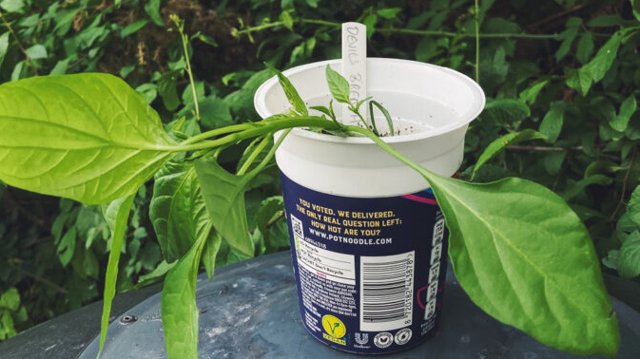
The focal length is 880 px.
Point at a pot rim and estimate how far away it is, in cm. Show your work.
Location: (394, 138)
Edges: (254, 101), (484, 104)
Size in pixels = √((484 − 254)² + (104 − 101)²) = 230 px
Physical size ≈ 9.9 cm
Distance from the camera = focal length × physical size / size in pixels = 880 × 9.9 / 230 = 37.9 cm
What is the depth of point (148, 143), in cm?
33.3
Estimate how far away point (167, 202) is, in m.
0.376
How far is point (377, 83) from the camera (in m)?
0.461
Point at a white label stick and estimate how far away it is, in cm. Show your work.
Location: (353, 63)
Edges: (349, 122), (353, 22)
Size in pixels = √((353 − 349)² + (122 − 22)²) = 100 px
Physical size ≈ 4.8 cm
Distance from the camera = focal length × physical size / size in pixels = 880 × 4.8 / 100 = 42.2 cm
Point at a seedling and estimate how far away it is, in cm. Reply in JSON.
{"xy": [208, 208], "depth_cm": 29.3}
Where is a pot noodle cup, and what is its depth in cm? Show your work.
Location: (372, 204)
Edges: (357, 349), (386, 61)
Size in pixels = √((386 − 357)² + (349 − 61)²) = 289 px
Physical size ≈ 13.0 cm
Distance from the camera = focal length × physical size / size in pixels = 880 × 13.0 / 289 = 39.6 cm
